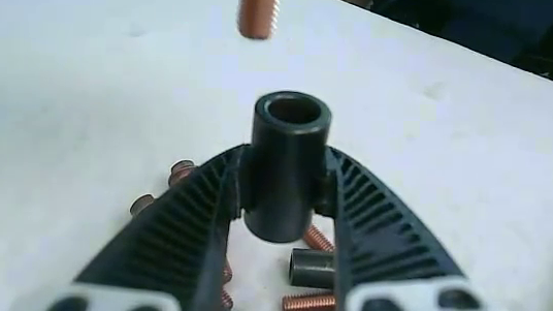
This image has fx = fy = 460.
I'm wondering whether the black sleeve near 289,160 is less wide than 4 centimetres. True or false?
true
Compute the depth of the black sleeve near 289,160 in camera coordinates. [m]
About 0.116 metres.
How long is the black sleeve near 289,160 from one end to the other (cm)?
4.2 centimetres or so.
